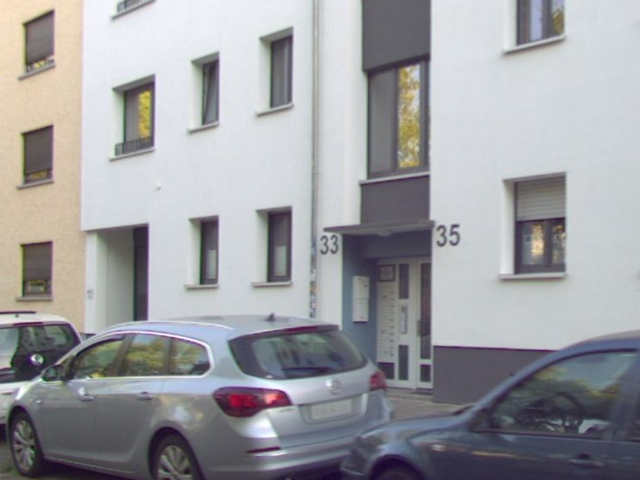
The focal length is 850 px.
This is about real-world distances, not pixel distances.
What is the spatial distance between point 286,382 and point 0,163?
62.6ft

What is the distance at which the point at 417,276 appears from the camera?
43.7ft

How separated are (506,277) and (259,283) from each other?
5.54 meters

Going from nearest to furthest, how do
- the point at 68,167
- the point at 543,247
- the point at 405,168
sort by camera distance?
the point at 543,247 < the point at 405,168 < the point at 68,167

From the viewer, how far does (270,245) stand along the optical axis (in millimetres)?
15422

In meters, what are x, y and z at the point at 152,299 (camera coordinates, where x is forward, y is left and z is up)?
(17.62, 3.25, -1.17)

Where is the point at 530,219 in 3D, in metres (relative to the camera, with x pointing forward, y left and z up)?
(11.20, -2.82, 0.27)

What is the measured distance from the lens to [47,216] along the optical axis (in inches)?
846

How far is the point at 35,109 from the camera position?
73.0 feet

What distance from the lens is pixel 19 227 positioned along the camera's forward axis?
2257 centimetres

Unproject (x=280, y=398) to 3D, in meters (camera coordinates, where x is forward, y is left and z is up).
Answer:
(6.27, 0.27, -1.12)

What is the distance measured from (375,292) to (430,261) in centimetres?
127

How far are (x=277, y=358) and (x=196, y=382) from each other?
0.66 metres

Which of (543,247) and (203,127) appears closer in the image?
(543,247)

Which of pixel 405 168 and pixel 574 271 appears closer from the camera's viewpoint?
pixel 574 271

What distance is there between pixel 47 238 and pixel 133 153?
12.9 feet

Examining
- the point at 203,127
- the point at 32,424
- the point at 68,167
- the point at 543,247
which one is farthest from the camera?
the point at 68,167

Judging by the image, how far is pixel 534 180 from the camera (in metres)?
11.1

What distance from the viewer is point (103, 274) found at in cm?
1983

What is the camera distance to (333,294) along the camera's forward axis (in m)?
13.6

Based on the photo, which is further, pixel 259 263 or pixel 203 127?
pixel 203 127

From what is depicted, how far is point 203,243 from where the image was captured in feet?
55.8

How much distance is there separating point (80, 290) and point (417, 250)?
10.1 meters
